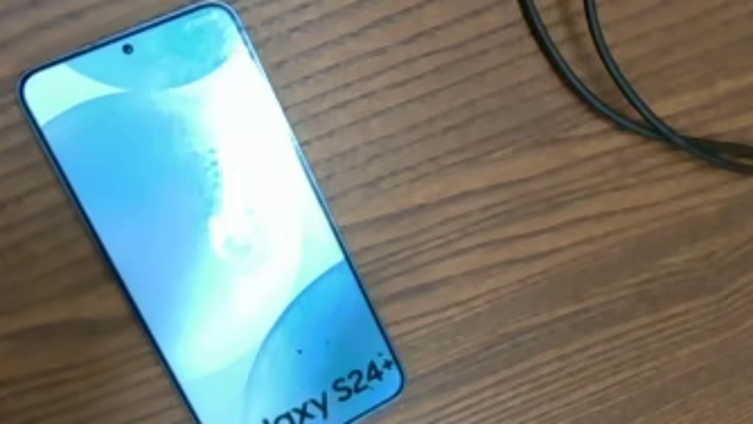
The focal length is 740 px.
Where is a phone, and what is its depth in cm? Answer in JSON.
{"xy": [156, 116], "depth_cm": 24.5}
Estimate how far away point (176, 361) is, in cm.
25.3
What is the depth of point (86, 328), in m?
0.250
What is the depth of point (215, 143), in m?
0.252
